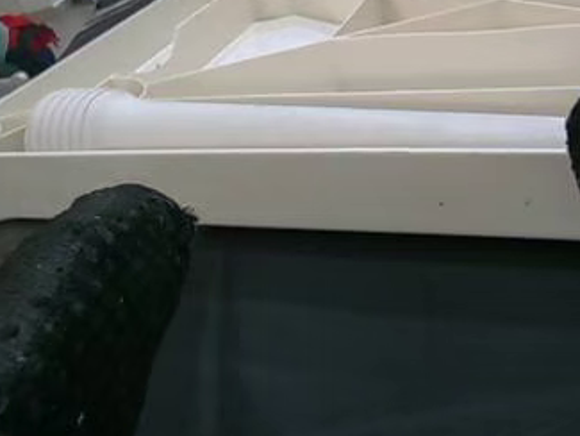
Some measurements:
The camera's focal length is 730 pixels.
Can you tell if point column 141, row 333 is closer to the camera than point column 279, row 263? Reply YES or NO.
YES
From where this photo was taken, how far away is point column 243, row 197?
29.7 cm
What is the depth value of point column 363, row 220?
27.9 cm
For this image, determine the depth of point column 327, row 261.
27.3 cm
What's the z-distance of point column 31, row 347 from the camera?
6.9 cm
